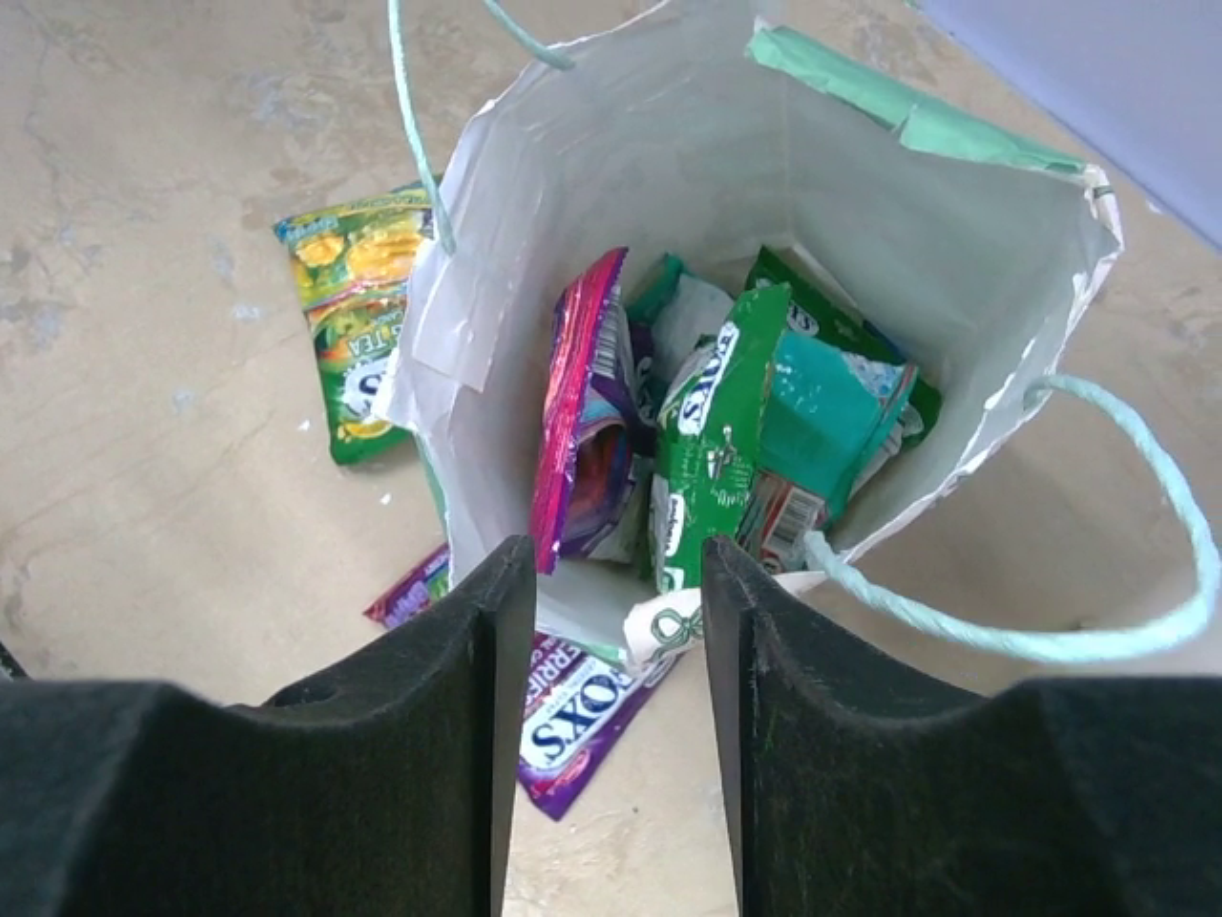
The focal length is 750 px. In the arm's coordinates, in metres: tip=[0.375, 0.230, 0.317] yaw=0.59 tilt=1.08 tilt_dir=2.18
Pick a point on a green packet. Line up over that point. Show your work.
Green packet: at (711, 419)
Going straight down, the gripper lands at: (645, 587)
Error right in the picture ≈ 0.027 m
Error up in the picture ≈ 0.052 m
Picture right, in the arm's axes = (cos(yaw), sin(yaw)) = (cos(0.59), sin(0.59)) = (0.831, 0.556)
Picture up, in the arm's axes = (-sin(yaw), cos(yaw)) = (-0.556, 0.831)
Move = error right * picture right + error up * picture up = 0.027 * (0.831, 0.556) + 0.052 * (-0.556, 0.831) = (-0.006, 0.058) m
Goal = tip + move = (0.375, 0.230) + (-0.006, 0.058) = (0.369, 0.288) m
Length of the move = sqrt((-0.006)^2 + 0.058^2) = 0.058 m
Lined up to begin with (within 0.02 m)? 0.058 >= 0.02, so no
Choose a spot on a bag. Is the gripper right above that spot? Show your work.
Bag: at (707, 134)
Going straight down, the gripper lands at: (645, 587)
Error right in the picture ≈ 0.030 m
Error up in the picture ≈ 0.170 m
Picture right, in the arm's axes = (cos(yaw), sin(yaw)) = (cos(0.59), sin(0.59)) = (0.831, 0.556)
Picture up, in the arm's axes = (-sin(yaw), cos(yaw)) = (-0.556, 0.831)
Move = error right * picture right + error up * picture up = 0.030 * (0.831, 0.556) + 0.170 * (-0.556, 0.831) = (-0.070, 0.158) m
Goal = tip + move = (0.375, 0.230) + (-0.070, 0.158) = (0.305, 0.388) m
Length of the move = sqrt((-0.070)^2 + 0.158^2) = 0.173 m
Lined up (within 0.02 m)? 0.173 >= 0.02, so no
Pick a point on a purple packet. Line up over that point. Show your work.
Purple packet: at (583, 702)
Going straight down, the gripper lands at: (645, 587)
Error right in the picture ≈ -0.035 m
Error up in the picture ≈ -0.062 m
Picture right, in the arm's axes = (cos(yaw), sin(yaw)) = (cos(0.59), sin(0.59)) = (0.831, 0.556)
Picture up, in the arm's axes = (-sin(yaw), cos(yaw)) = (-0.556, 0.831)
Move = error right * picture right + error up * picture up = -0.035 * (0.831, 0.556) + (-0.062) * (-0.556, 0.831) = (0.005, -0.071) m
Goal = tip + move = (0.375, 0.230) + (0.005, -0.071) = (0.380, 0.159) m
Length of the move = sqrt(0.005^2 + (-0.071)^2) = 0.071 m
Lined up to begin with (within 0.02 m)? 0.071 >= 0.02, so no
